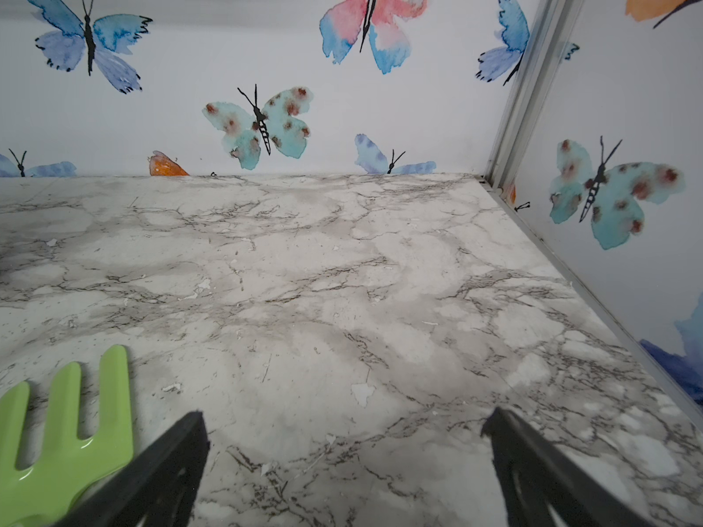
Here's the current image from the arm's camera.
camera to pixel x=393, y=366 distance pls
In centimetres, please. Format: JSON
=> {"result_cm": 21.8}
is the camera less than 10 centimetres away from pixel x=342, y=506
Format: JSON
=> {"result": false}
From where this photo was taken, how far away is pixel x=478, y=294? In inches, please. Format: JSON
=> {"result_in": 10.9}
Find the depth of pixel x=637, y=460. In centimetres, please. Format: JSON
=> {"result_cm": 18.4}
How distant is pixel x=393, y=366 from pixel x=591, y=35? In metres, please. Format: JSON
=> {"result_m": 0.433}
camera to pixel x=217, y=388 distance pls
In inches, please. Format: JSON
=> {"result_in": 7.7}
